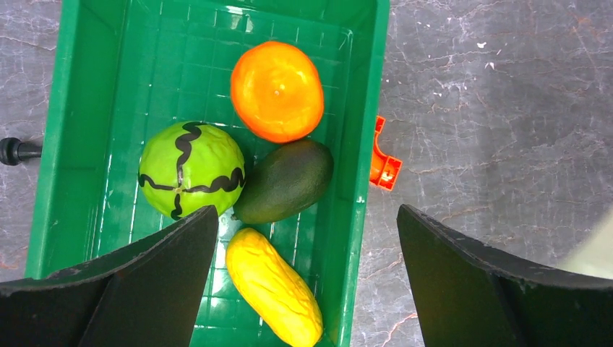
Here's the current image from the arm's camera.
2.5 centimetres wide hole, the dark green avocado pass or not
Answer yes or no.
No.
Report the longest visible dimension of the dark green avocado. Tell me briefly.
It comes to about 9.6 centimetres.
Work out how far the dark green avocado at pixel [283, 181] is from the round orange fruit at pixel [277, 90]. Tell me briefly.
Around 7.3 centimetres, point to point.
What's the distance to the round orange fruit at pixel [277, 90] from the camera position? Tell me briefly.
25.1 centimetres from the camera.
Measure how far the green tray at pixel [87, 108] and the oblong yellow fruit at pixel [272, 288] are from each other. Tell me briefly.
About 20.8 centimetres apart.
